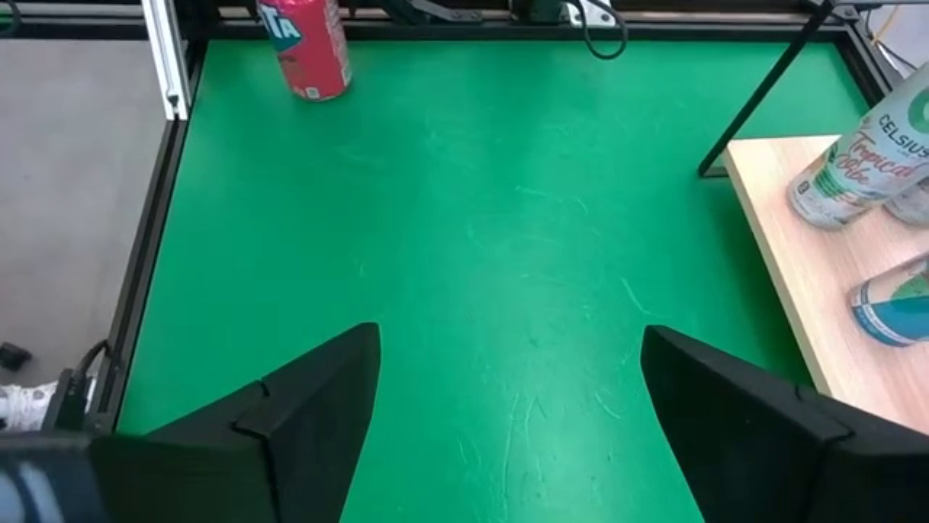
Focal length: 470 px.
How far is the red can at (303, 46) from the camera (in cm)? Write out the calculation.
True size ~ 5.9 cm
Edges: (278, 53), (344, 37)
Size in pixels = sqrt((344 - 278)**2 + (53 - 37)**2) = 68 px
Distance from the camera = focal length * true size / size in pixels = 470 * 5.9 / 68 = 40.8 cm
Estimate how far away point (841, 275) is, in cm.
37.1
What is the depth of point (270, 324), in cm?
36.6
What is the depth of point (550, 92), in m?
0.494
